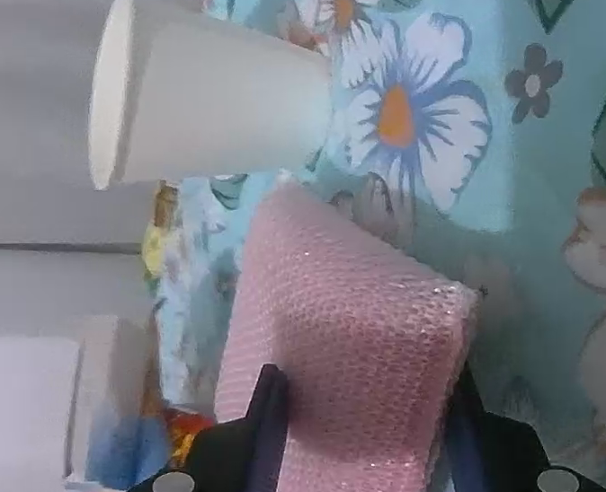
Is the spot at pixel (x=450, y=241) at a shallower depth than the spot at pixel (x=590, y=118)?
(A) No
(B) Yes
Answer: (A) No
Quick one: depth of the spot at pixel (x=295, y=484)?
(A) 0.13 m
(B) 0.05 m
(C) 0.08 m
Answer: (A) 0.13 m
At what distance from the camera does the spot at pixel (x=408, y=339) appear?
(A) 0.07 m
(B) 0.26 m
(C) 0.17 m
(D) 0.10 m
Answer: (D) 0.10 m
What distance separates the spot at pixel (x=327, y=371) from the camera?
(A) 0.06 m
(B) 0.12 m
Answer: (B) 0.12 m
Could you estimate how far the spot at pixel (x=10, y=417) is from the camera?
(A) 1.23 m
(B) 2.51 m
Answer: (A) 1.23 m
